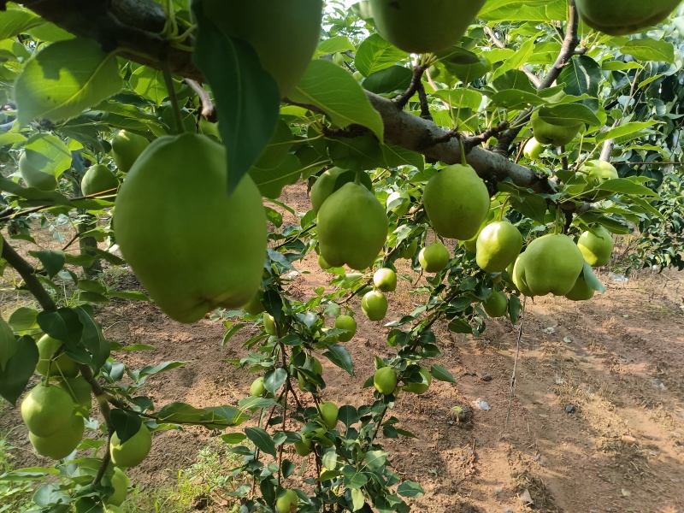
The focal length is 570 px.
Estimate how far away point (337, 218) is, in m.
0.56
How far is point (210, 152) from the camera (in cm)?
31.0
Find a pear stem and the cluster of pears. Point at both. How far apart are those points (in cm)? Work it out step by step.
Pear stem: at (173, 96), depth ≈ 30.8 cm
Cluster of pears: at (56, 403), depth ≈ 78.0 cm
Difference in the image plane ≈ 41.4 cm
Depth difference = 78.0 − 30.8 = 47.2 cm
Straight-line distance = √(difference in the image plane² + depth difference²) = √(41.4² + 47.2²) = 62.8 cm
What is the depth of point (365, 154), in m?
0.60
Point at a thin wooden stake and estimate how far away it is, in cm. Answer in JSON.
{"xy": [515, 361], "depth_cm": 164.8}
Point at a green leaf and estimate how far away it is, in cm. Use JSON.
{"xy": [237, 96], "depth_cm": 26.1}
